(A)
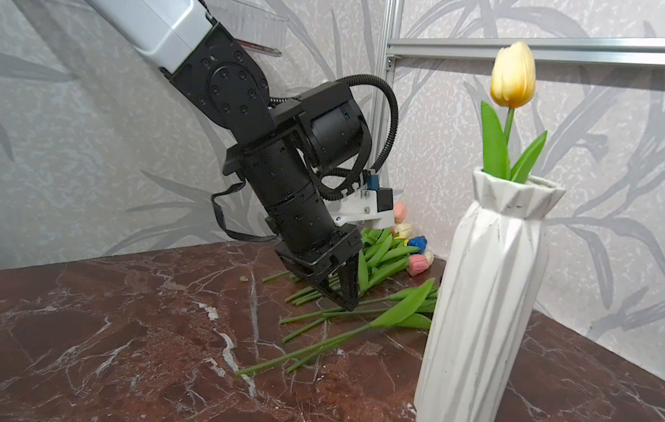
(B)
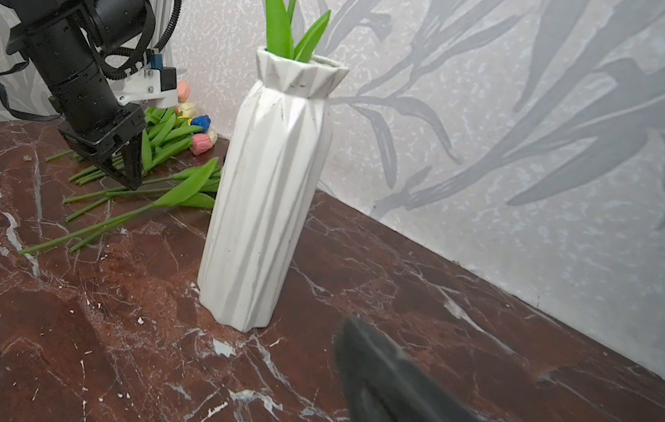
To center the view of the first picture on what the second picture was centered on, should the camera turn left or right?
right
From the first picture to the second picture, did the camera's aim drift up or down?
down
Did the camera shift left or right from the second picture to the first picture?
left
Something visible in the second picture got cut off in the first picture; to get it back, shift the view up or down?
down
